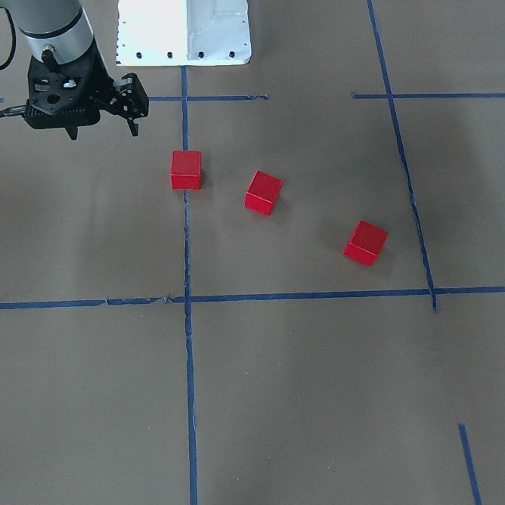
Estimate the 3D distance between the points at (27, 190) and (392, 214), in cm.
63.8
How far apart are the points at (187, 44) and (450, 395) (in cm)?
76.4
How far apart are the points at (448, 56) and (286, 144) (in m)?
0.410
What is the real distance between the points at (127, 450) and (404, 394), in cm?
41.6
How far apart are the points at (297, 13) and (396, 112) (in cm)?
30.8
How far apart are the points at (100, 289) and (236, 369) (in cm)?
25.2
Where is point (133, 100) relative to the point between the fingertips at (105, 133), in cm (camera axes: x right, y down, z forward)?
5.5, -2.8, -8.1
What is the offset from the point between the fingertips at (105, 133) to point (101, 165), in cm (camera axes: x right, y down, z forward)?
-4.3, 2.6, 15.9
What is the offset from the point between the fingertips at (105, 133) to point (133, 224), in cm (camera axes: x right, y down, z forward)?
2.2, 13.1, 11.4
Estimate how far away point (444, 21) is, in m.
1.115
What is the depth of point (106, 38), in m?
1.049
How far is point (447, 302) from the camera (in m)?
0.851
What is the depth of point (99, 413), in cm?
75.8
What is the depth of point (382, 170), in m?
0.956
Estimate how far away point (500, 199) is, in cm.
93.5
